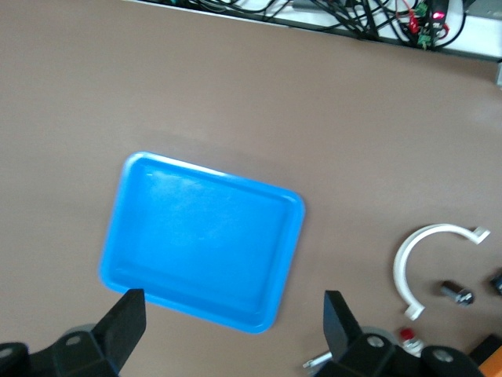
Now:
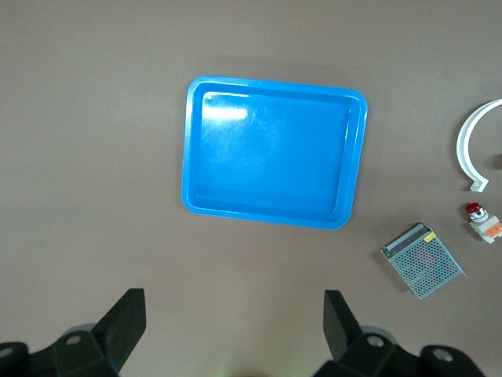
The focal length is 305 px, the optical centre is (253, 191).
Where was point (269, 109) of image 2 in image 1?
[207, 194]
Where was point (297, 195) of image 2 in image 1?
[223, 288]
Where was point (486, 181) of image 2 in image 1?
[422, 307]
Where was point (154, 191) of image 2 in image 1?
[75, 256]
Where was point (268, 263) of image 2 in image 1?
[181, 357]
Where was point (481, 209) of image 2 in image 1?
[415, 337]
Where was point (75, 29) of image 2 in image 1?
[31, 83]
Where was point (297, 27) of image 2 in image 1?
[247, 120]
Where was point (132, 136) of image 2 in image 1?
[63, 195]
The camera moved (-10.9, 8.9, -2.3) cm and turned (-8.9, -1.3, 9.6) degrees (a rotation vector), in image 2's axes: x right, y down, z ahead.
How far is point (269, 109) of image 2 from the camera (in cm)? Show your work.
In image 1: (207, 194)
Lens distortion: small
With the camera's turn undone = (207, 194) rotated by (8.9, 1.3, -9.6) degrees = (211, 154)
Disparity in x = 211 - 269 = -58 px
Pixels from centre = 211 - 253 = -42 px
Depth = (focal length * move right - pixels from centre * move ahead) / disparity = (305 * (-10.9) - (-42) * (-2.3)) / (-58) = (-3324.5 - 96.6) / (-58) = -3421.1 / (-58) = 59.0 cm
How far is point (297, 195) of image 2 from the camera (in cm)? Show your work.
In image 1: (223, 288)
Lens distortion: small
With the camera's turn undone = (223, 288) rotated by (8.9, 1.3, -9.6) degrees = (243, 241)
Disparity in x = 243 - 297 = -54 px
Pixels from centre = 243 - 253 = -10 px
Depth = (focal length * move right - pixels from centre * move ahead) / disparity = (305 * (-10.9) - (-10) * (-2.3)) / (-54) = (-3324.5 - 23) / (-54) = -3347.5 / (-54) = 62.0 cm
